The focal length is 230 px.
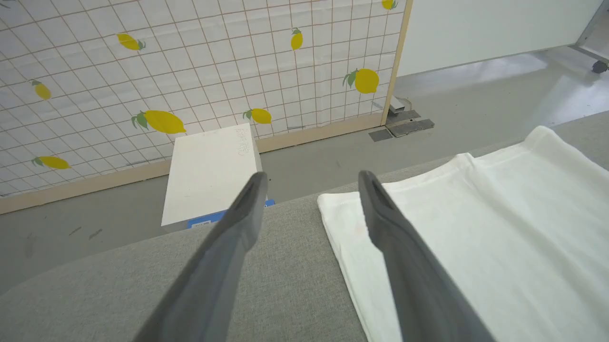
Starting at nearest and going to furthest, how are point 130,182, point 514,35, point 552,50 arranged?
1. point 130,182
2. point 514,35
3. point 552,50

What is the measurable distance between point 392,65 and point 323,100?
0.758 ft

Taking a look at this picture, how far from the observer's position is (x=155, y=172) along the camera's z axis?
77.3 centimetres

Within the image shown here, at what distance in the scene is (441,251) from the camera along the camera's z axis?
0.210 metres

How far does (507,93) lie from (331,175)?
2.850ft

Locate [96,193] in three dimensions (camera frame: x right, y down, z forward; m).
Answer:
(-0.698, 0.103, 0.771)

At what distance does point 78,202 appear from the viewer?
0.753 metres

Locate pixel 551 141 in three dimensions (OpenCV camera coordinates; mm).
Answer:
(323, -28, 287)

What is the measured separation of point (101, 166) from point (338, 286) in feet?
2.709

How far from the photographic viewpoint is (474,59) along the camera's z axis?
0.994 m

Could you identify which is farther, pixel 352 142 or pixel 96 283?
pixel 352 142

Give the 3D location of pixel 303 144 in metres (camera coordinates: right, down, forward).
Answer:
(0.004, -0.069, 0.850)

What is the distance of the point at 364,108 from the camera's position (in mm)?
795

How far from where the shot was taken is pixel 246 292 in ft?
0.662

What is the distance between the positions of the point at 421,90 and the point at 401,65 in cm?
16.6

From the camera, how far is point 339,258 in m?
0.215

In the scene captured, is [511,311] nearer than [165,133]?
Yes

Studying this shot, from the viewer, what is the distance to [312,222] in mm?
246

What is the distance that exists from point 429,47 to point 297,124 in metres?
0.618

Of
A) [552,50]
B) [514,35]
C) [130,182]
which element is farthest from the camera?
[552,50]

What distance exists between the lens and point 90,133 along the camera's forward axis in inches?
24.09

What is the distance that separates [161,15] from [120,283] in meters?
0.506

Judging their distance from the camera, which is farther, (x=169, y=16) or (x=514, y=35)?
(x=514, y=35)
